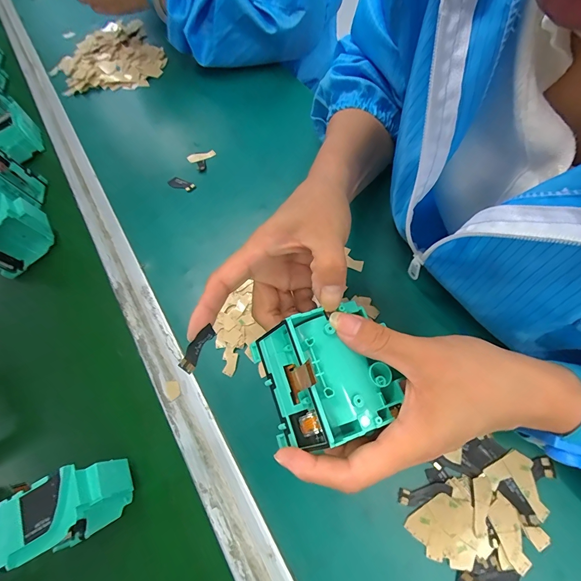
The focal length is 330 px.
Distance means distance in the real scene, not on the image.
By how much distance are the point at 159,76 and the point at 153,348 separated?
0.441m

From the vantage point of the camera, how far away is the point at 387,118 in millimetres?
310

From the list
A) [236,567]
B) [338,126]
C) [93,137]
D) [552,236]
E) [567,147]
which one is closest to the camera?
[552,236]

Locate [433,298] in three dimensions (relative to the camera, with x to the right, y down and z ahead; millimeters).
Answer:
(129, 7, 297)

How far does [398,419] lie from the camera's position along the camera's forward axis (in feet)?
0.573

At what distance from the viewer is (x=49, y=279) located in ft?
1.330

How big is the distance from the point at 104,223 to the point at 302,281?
11.46 inches

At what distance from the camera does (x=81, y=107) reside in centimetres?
50.4

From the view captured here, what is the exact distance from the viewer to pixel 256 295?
23.8cm

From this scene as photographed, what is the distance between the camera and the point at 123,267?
14.52 inches

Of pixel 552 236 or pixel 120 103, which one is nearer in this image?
pixel 552 236

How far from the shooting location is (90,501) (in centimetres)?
23.0

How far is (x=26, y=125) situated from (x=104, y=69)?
14.6 centimetres

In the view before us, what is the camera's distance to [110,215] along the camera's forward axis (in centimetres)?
41.1

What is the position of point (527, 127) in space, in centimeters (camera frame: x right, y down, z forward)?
(13.2, -9.1, 18.2)

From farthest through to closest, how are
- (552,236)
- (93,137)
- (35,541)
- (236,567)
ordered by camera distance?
(93,137), (236,567), (35,541), (552,236)

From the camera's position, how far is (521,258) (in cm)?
19.3

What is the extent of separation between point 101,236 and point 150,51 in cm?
35.3

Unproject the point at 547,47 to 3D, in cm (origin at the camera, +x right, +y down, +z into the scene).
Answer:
(13.3, -12.6, 16.9)

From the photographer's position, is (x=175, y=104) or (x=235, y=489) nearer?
(x=235, y=489)

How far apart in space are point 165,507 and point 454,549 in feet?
0.735

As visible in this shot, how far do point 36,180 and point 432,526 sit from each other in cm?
56.8

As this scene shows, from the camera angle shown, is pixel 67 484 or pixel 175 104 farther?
pixel 175 104
